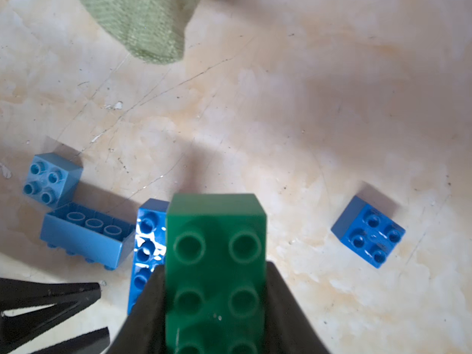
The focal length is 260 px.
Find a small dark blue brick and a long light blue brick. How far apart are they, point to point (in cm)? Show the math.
Small dark blue brick: at (367, 230), depth ≈ 17.7 cm
Long light blue brick: at (85, 238), depth ≈ 18.9 cm
Gap across the image ≈ 20.2 cm
Depth gap = 18.9 - 17.7 = 1.2 cm
Straight-line distance = √(gap across the image² + depth gap²) = √(20.2² + 1.2²) = 20.2 cm
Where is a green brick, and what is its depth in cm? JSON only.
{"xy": [215, 226], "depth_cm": 8.2}
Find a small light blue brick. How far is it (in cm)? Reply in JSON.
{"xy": [50, 179], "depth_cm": 20.1}
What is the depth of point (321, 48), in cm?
19.5
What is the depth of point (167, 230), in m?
0.082
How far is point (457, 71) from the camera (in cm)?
18.5
